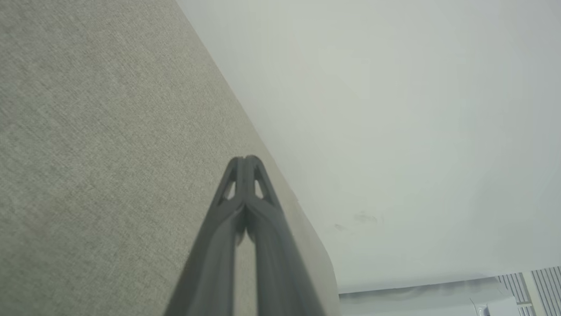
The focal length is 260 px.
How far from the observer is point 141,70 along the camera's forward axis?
227mm

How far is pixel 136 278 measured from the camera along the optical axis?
171 millimetres

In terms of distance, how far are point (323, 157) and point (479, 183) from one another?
48.8 centimetres

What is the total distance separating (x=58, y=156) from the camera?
143mm

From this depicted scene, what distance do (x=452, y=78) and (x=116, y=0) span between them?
679 millimetres

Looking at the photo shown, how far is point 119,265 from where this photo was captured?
0.16m

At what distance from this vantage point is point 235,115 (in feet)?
1.32

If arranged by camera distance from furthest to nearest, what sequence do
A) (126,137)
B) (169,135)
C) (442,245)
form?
(442,245), (169,135), (126,137)

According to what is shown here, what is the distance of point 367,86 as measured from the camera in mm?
636

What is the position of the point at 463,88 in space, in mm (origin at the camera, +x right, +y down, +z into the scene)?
(428, -164, 639)

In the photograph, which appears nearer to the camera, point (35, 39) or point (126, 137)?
point (35, 39)

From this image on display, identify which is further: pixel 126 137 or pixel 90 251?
pixel 126 137

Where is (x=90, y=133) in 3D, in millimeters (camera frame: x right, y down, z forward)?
(-128, -17, 165)

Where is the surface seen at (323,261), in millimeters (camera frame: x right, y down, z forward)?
(96, 232, 613)

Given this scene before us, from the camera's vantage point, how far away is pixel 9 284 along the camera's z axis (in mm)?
111

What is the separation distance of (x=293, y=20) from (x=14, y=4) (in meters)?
0.49

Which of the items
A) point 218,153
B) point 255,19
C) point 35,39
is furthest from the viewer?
point 255,19

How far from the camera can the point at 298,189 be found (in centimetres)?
85.9

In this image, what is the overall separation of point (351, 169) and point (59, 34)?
2.449ft

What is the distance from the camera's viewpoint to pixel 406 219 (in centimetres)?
94.9

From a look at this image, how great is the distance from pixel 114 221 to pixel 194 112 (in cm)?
15.6

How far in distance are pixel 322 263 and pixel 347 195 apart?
319 millimetres

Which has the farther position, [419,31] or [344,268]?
[344,268]
